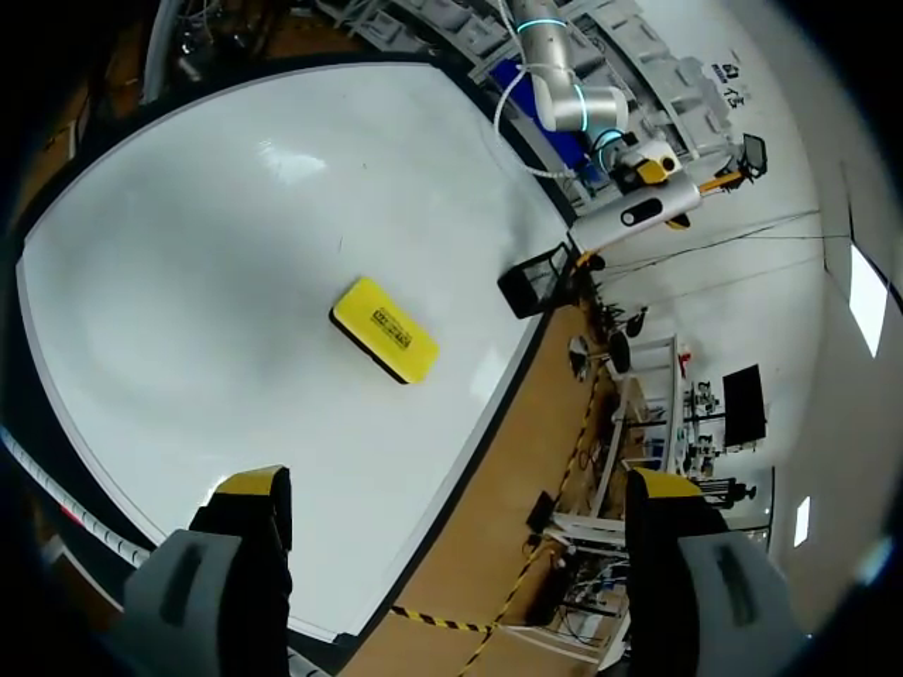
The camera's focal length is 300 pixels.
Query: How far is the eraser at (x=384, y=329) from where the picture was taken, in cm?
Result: Roughly 27.1 centimetres
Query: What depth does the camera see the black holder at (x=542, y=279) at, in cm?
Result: Roughly 39.5 centimetres
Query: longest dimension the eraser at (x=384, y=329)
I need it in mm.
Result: Roughly 113 millimetres
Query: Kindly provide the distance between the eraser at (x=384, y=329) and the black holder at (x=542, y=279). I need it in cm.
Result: Roughly 23.5 centimetres
